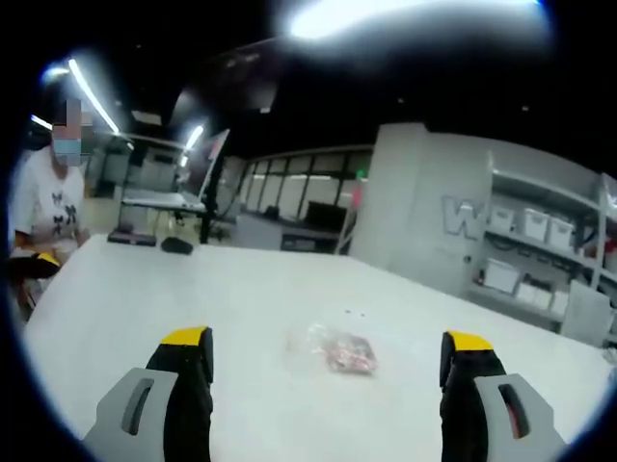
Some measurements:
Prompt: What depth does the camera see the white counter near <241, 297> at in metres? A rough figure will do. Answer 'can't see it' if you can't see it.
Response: Its depth is about 0.4 m.

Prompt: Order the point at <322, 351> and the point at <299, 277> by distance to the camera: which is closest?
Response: Looks like the point at <322, 351>.

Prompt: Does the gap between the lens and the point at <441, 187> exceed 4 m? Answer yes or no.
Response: No.

